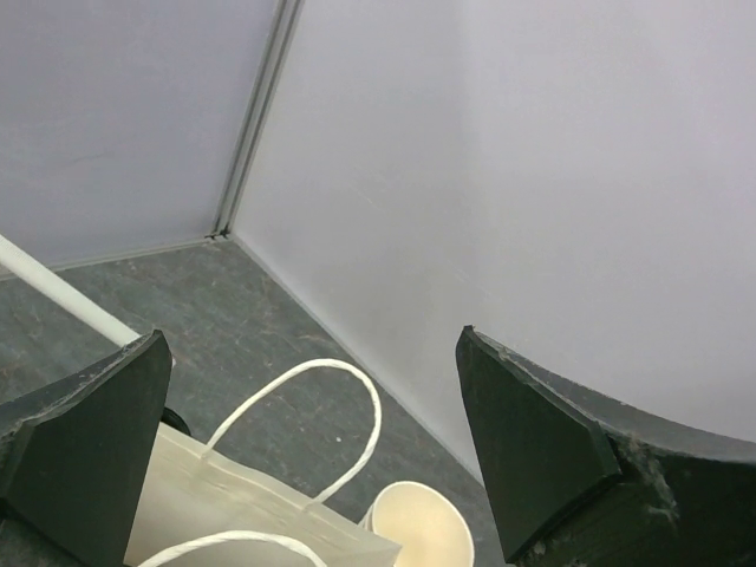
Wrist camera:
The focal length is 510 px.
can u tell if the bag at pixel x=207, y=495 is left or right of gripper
Left.
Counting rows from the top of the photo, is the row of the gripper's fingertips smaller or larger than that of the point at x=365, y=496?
Smaller.
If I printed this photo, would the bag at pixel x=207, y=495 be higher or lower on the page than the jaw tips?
Lower.
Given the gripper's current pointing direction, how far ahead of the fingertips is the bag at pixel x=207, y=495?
26 mm.
